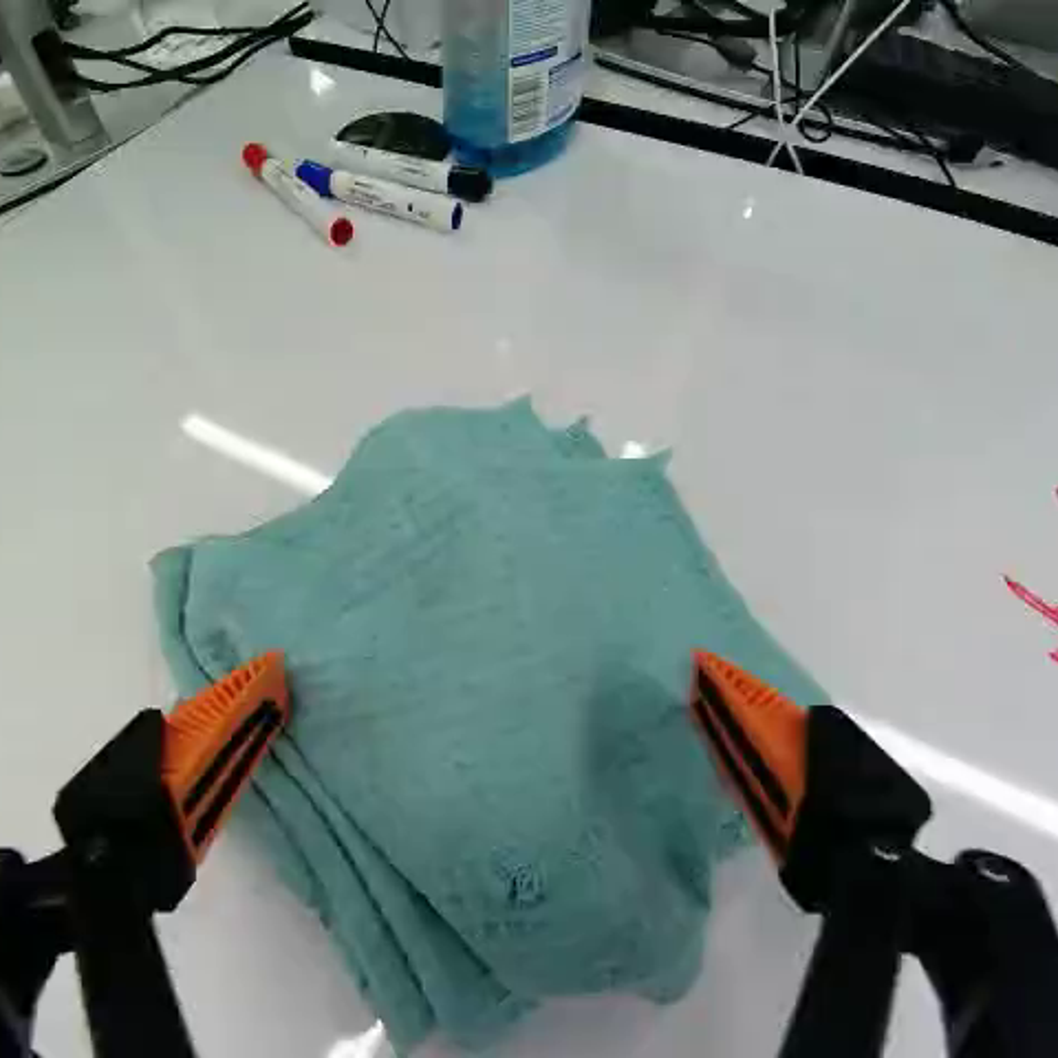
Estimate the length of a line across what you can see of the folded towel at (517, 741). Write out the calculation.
Real size ~ 19.9 cm
Edge pixels: (340, 471), (682, 992)
Apparent size = sqrt((682 - 340)**2 + (992 - 471)**2) = 623 px
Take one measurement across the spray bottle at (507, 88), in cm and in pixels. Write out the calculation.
Real size ~ 9.5 cm
Edge pixels: (444, 88), (580, 88)
Apparent size = 580 - 444 = 136 px
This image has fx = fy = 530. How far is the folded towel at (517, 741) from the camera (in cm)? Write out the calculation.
Depth = focal length * real size / apparent size = 530 * 19.9 / 623 = 16.9 cm
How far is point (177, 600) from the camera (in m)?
0.197
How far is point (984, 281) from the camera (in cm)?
32.5
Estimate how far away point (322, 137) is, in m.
0.400
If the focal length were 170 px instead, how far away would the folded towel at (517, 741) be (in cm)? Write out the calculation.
Depth = focal length * real size / apparent size = 170 * 19.9 / 623 = 5.4 cm
